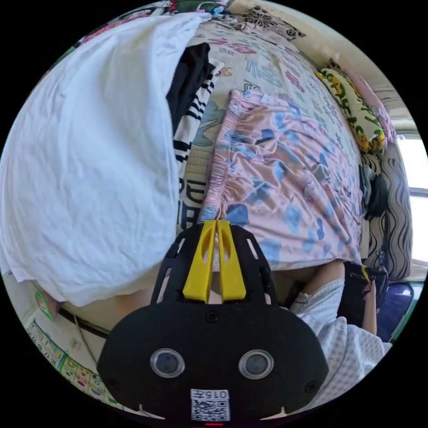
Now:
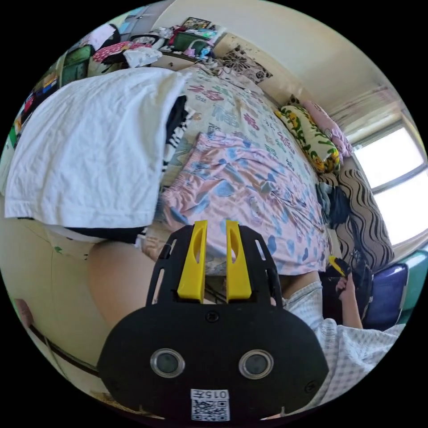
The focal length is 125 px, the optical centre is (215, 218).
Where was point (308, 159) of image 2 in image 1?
[353, 134]
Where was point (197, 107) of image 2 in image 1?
[224, 60]
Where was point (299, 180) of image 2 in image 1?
[347, 161]
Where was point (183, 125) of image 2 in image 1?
[208, 85]
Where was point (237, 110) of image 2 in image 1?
[276, 66]
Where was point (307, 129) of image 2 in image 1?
[352, 100]
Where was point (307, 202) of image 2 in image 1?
[352, 190]
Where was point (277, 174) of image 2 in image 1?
[329, 153]
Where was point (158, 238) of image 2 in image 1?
hidden
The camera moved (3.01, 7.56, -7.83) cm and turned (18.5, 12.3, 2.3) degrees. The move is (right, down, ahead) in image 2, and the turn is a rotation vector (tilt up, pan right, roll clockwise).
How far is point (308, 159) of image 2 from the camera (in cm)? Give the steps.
Same point in image 1: (353, 134)
Lens distortion: too large to triangulate
Estimated depth ~ 101.5 cm
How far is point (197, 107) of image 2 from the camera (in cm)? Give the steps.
Same point in image 1: (224, 60)
Lens distortion: too large to triangulate
Estimated depth ~ 37.9 cm
